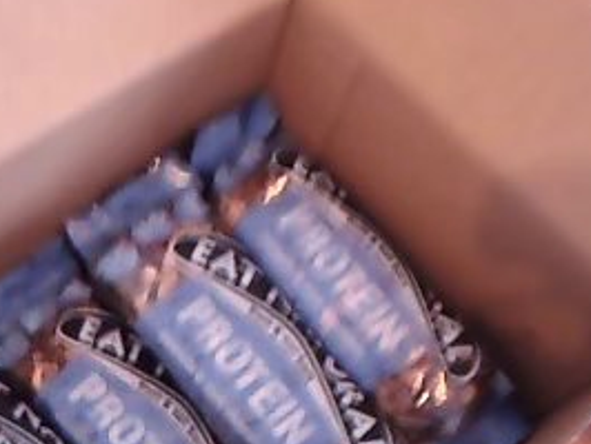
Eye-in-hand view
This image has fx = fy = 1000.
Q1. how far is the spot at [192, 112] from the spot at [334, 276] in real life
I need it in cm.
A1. 6.8 cm

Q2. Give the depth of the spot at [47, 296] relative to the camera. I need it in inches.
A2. 12.3 in

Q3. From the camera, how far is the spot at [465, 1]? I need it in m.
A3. 0.283 m

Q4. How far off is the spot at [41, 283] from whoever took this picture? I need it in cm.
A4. 31.3 cm

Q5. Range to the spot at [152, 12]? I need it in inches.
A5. 10.9 in

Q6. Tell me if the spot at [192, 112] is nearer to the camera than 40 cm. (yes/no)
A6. yes

